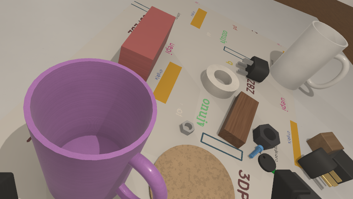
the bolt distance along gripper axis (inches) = 7.2
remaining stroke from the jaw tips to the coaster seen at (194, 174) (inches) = 5.4
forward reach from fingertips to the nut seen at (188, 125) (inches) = 7.4
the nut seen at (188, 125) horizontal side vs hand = right
